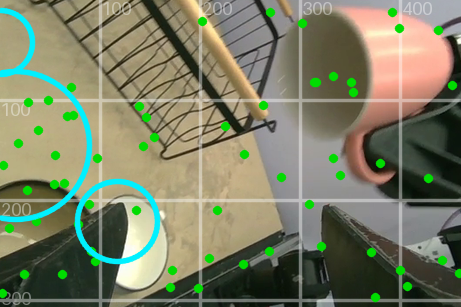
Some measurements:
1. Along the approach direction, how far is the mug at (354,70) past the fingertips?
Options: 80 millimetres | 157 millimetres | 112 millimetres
112 millimetres
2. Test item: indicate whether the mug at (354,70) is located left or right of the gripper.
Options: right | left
right
